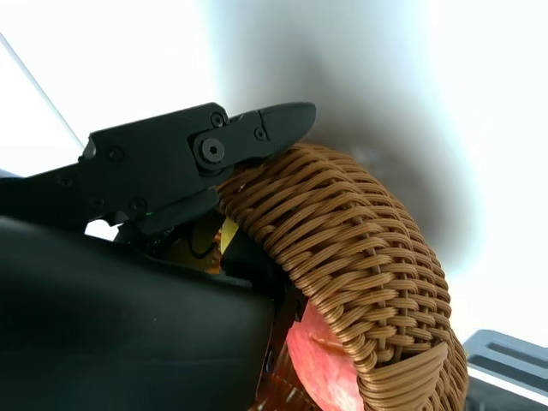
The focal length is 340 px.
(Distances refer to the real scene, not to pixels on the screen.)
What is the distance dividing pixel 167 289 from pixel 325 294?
0.049 meters

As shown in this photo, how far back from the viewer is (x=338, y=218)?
10.4cm

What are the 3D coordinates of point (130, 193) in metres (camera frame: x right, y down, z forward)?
(-0.032, -0.003, 0.073)

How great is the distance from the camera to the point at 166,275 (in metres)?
0.069

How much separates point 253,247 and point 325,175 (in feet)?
0.107

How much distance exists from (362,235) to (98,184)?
74 mm

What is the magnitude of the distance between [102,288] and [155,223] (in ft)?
0.069

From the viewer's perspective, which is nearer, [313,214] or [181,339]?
[181,339]

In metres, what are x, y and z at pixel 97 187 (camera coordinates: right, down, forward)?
(-0.038, -0.004, 0.071)

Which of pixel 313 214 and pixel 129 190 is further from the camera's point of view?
pixel 313 214

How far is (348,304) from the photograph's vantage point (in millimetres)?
99

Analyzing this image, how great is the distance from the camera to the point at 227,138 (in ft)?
0.291

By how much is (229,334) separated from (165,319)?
0.016 meters

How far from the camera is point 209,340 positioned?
2.86 inches

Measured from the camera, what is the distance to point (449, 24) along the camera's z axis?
0.370 feet

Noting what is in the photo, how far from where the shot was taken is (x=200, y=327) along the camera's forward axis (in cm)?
7.1

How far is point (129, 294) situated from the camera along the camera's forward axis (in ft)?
0.207

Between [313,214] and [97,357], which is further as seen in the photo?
[313,214]

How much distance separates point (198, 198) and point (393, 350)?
0.074 meters

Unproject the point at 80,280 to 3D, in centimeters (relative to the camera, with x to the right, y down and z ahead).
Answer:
(-3.5, 1.3, 5.9)

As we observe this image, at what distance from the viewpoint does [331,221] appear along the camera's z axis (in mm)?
104
